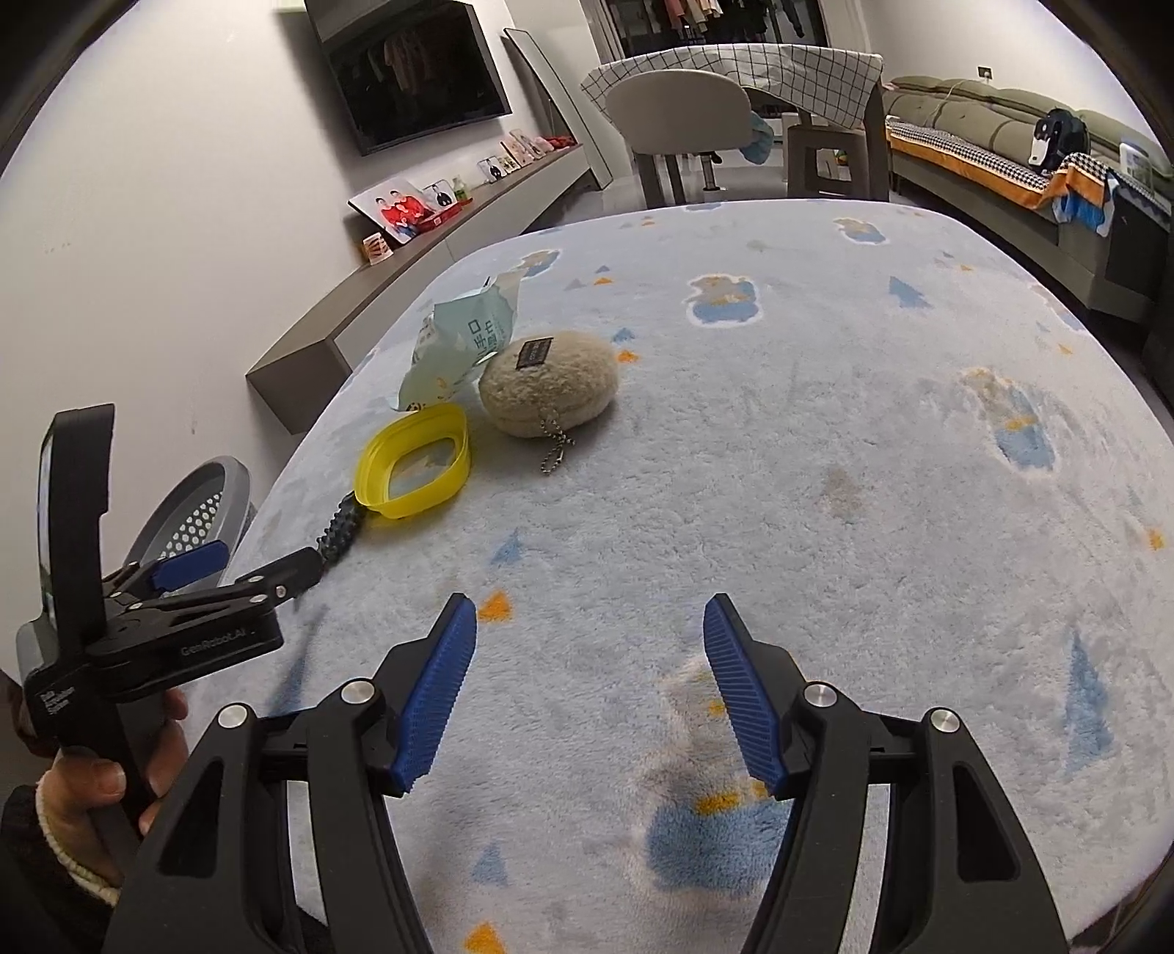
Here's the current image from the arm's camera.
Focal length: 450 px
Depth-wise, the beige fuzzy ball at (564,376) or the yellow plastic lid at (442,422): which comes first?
beige fuzzy ball
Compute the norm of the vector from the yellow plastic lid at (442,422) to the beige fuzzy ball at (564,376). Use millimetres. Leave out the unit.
92
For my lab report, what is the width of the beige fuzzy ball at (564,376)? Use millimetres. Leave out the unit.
72
